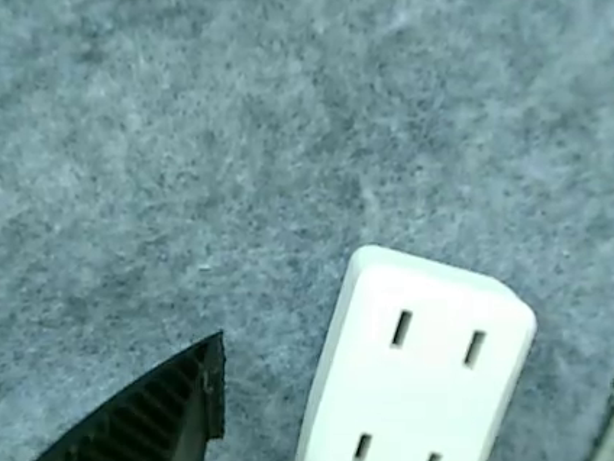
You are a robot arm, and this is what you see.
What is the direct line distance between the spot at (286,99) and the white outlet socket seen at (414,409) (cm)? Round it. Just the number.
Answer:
6
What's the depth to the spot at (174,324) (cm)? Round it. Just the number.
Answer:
12
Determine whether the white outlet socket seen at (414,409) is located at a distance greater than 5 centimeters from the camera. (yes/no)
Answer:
Yes
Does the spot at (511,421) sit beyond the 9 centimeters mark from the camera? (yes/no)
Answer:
Yes
